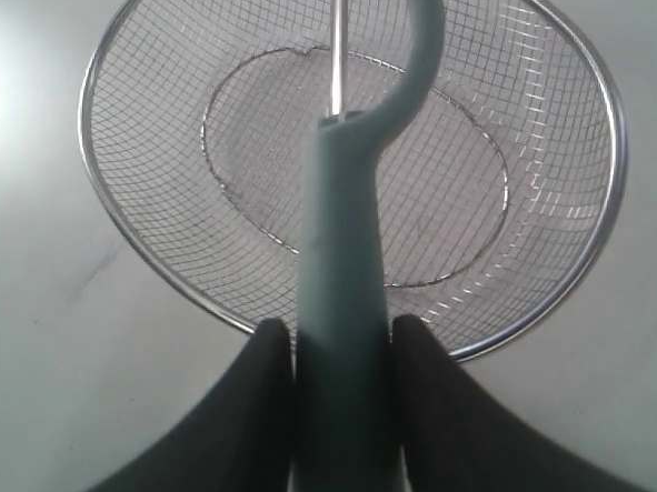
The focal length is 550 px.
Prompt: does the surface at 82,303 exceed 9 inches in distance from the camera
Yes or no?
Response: yes

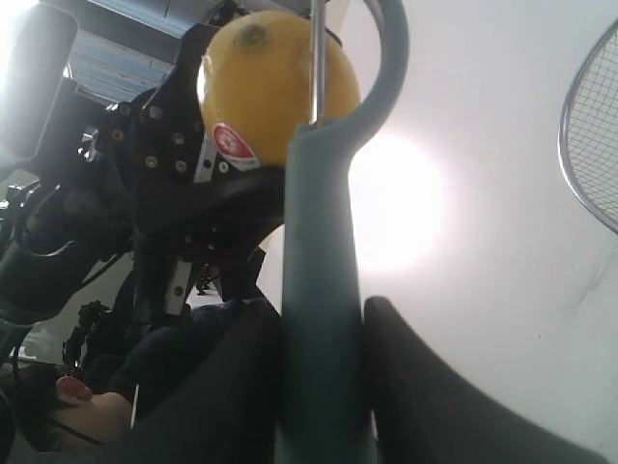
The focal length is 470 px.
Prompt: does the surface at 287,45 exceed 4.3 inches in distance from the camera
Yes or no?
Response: yes

